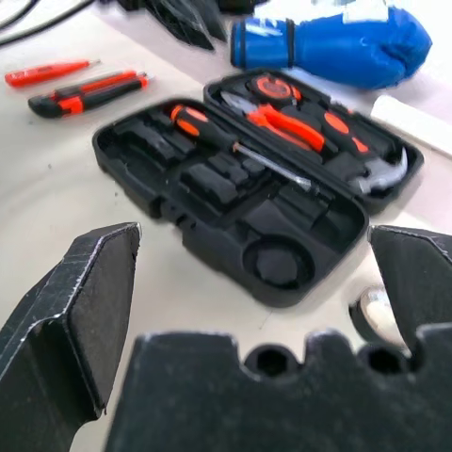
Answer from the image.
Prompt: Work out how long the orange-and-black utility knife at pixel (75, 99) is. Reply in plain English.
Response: 0.141 metres.

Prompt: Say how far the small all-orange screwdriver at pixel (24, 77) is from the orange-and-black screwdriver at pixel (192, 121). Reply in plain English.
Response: 0.196 metres

